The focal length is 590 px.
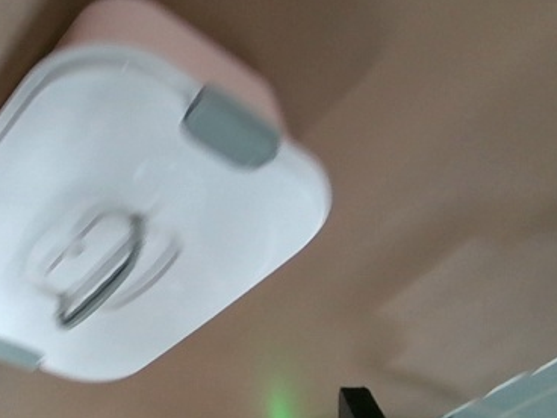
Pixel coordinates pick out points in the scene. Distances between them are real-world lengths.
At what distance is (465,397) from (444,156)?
53.9 centimetres

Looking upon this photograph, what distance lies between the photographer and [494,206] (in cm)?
68.1

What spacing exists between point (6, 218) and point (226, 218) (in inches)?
6.14

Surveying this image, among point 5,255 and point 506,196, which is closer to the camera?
point 5,255

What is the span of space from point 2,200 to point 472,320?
2.167 ft

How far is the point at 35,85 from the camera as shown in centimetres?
32.8

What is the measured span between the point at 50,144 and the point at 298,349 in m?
0.569

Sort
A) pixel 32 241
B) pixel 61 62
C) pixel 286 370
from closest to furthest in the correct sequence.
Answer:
pixel 61 62 → pixel 32 241 → pixel 286 370

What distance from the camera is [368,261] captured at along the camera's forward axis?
28.45 inches

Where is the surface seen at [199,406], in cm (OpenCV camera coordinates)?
(-12.7, 31.3, 93.0)

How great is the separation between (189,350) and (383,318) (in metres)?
0.267

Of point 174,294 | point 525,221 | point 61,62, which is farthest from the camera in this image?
point 525,221

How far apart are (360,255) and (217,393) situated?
1.164 feet

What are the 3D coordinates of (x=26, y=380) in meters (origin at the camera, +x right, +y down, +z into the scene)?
(-0.369, 0.253, 0.827)

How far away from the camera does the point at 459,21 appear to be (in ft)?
1.674

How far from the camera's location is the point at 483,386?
980mm

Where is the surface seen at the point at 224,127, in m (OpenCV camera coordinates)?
(-0.034, -0.050, 0.358)

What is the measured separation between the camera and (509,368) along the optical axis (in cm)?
94.8

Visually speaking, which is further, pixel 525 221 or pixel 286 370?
pixel 286 370

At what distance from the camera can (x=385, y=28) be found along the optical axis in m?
0.505

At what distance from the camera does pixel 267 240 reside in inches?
17.30

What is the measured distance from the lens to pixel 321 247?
69.5 centimetres

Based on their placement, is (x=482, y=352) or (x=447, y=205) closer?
(x=447, y=205)
